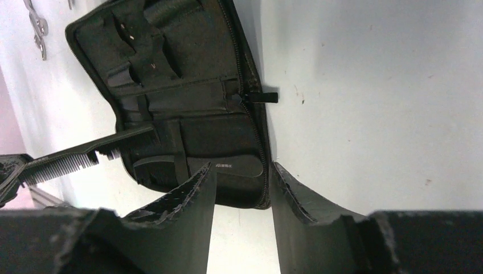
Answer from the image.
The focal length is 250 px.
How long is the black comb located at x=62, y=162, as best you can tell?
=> It comes to about 6.9 inches.
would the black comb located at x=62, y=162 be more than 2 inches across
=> No
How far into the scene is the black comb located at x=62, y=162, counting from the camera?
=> Close to 11.2 inches.
